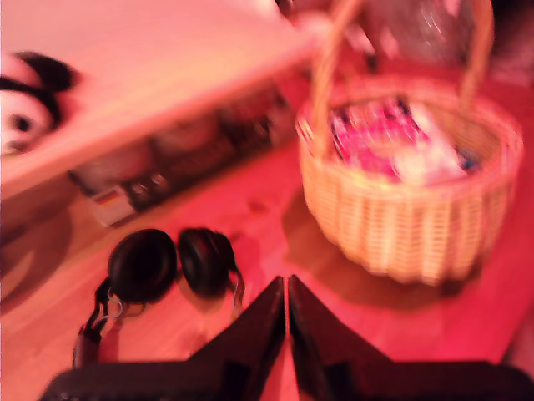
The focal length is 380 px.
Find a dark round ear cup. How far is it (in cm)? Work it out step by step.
Location: (143, 263)
Edge pixels: (142, 230), (142, 302)
Span in the image = 302 - 230 = 72 px
Actual span ≈ 7.4 cm
Depth = focal length × actual span / span in the image = 380 × 7.4 / 72 = 39.1 cm
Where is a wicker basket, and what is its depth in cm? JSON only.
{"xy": [427, 234], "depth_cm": 30.9}
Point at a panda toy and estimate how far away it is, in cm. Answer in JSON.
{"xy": [32, 77], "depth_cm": 43.9}
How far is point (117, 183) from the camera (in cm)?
47.5
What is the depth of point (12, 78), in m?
0.403
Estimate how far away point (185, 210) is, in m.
0.510
